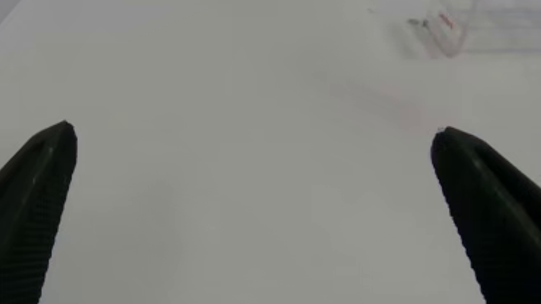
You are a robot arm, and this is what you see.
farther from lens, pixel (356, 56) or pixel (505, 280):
pixel (356, 56)
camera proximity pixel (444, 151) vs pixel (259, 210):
pixel (444, 151)
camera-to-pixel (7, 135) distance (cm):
33.9
